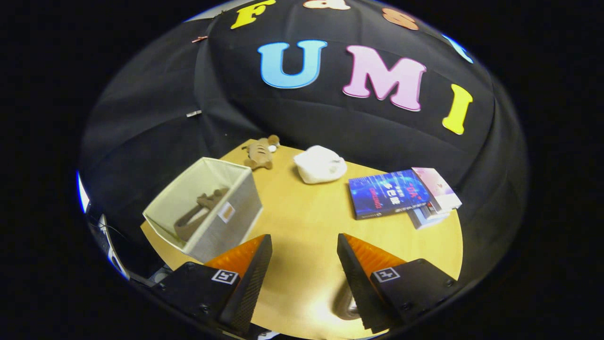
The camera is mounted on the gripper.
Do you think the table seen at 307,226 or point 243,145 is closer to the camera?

The table seen at 307,226, I think.

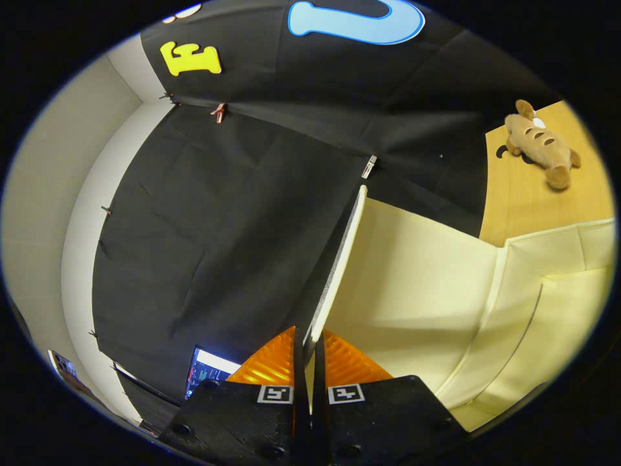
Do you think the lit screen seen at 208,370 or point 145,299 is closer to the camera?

The lit screen seen at 208,370, I think.

